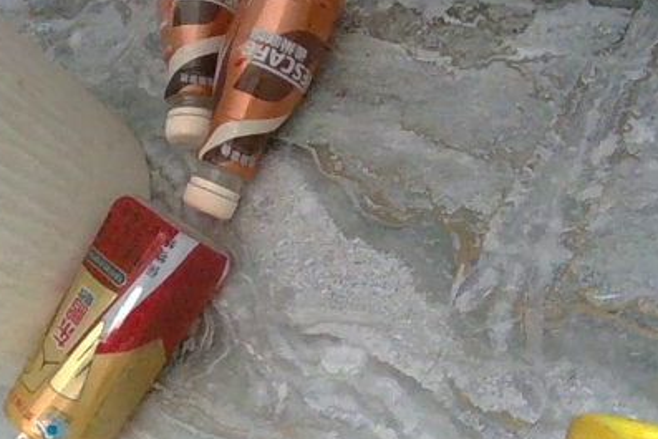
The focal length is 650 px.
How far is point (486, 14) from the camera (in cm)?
36.3
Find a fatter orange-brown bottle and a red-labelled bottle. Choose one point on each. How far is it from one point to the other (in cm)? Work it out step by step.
Fatter orange-brown bottle: at (274, 42), depth ~ 37.0 cm
Red-labelled bottle: at (116, 332), depth ~ 33.9 cm
Gap across the image ~ 18.1 cm
Depth gap = 37.0 - 33.9 = 3.1 cm
Distance = sqrt(gap across the image**2 + depth gap**2) = sqrt(18.1**2 + 3.1**2) = 18.4 cm
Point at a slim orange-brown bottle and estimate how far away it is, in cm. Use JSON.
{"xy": [201, 9], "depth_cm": 42.1}
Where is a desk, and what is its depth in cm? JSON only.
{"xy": [489, 307], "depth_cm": 30.3}
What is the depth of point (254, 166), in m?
0.391
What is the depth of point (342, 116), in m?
0.389
